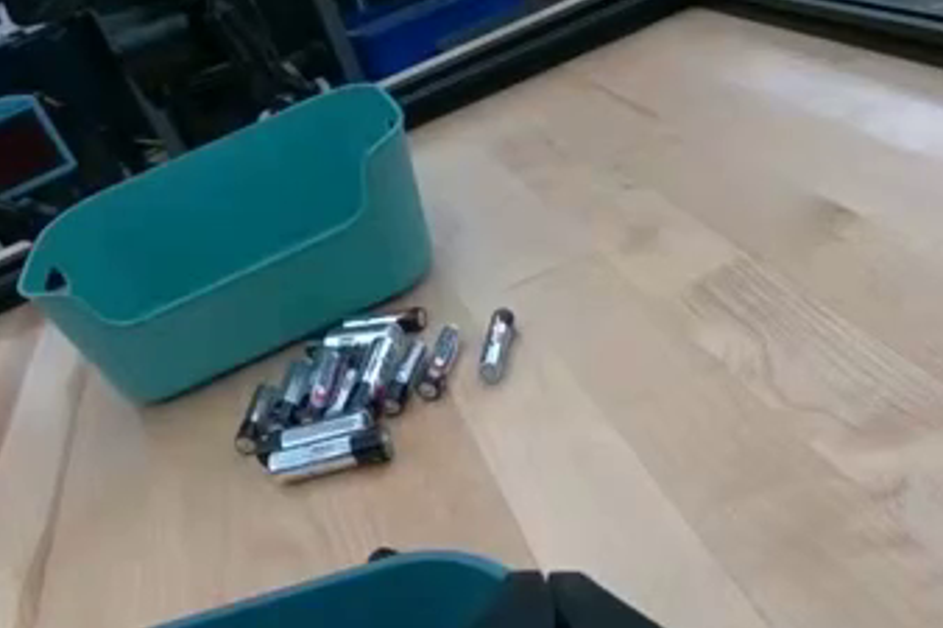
moving the thin dark cylindrical battery near (x=361, y=450) right: does that increase its distance from the gripper? Yes or no?
Answer:
no
Pick the slim dark cylindrical battery near (x=269, y=389) as your reference: is the silver battery near (x=498, y=344) to the left or to the right in the frame?
Answer:
right
To drag the thin dark cylindrical battery near (x=361, y=450) across to the silver battery near (x=498, y=344), does it go up or down in the image?
Answer:
up
